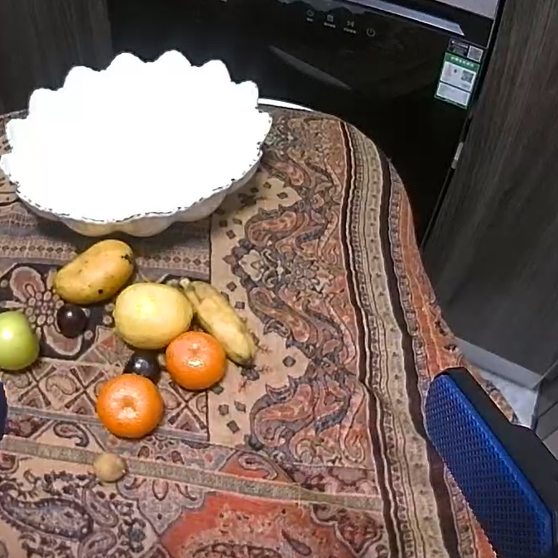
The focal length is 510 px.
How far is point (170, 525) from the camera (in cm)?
31.1
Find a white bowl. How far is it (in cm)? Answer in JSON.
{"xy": [136, 147], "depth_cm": 59.1}
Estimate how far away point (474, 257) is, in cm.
71.5
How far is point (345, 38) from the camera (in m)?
0.610
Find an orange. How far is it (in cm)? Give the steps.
Pixel: (196, 356)
Edges: (165, 360), (225, 360)
Apparent span = 225 − 165 = 60 px
True span ≈ 4.6 cm
Depth = focal length × true span / apparent span = 510 × 4.6 / 60 = 39.1 cm
